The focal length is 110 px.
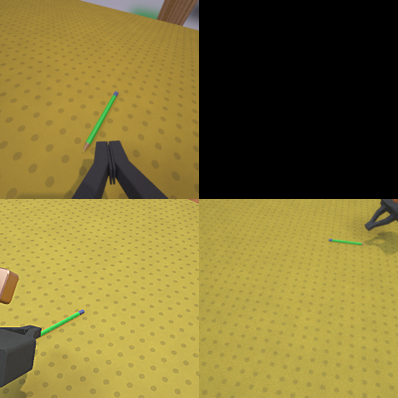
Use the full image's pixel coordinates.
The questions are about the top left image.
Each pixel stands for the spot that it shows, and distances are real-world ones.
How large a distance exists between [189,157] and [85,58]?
28.6 centimetres

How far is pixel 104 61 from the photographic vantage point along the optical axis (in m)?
0.29

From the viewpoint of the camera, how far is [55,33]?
1.201ft

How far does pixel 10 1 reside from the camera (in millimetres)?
553

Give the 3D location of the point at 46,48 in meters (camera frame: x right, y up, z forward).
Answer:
(-0.146, 0.140, 0.300)

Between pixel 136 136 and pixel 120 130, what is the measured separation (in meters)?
0.03

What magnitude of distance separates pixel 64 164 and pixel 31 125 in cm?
7.6

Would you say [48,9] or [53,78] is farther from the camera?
[48,9]

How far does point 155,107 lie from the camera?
206 millimetres

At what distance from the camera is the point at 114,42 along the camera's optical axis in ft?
1.20

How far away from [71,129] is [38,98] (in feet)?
0.28

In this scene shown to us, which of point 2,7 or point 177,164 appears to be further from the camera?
point 2,7

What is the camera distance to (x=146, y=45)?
0.37 meters

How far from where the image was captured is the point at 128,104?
0.20 m

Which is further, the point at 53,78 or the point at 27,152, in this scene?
the point at 53,78

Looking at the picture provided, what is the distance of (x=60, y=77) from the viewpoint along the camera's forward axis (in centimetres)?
23.2

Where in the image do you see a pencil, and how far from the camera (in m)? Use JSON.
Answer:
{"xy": [100, 121], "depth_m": 0.168}

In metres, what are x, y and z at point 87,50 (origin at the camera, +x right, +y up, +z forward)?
(-0.037, 0.141, 0.315)
